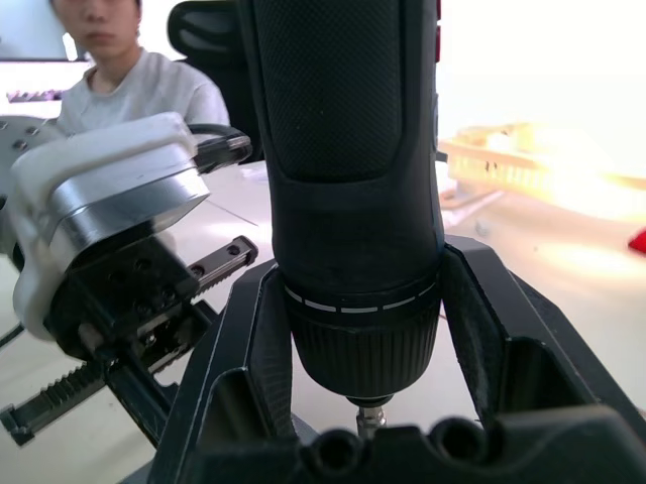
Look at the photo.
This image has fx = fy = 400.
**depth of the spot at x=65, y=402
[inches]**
The depth is 5 inches.

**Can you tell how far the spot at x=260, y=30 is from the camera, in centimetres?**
The depth is 6 centimetres.

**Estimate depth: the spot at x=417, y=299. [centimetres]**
Roughly 8 centimetres from the viewpoint.

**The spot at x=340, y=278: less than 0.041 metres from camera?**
No

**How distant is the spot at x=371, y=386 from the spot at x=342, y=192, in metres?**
I'd say 0.05 metres.

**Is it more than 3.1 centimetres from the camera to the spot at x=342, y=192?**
Yes

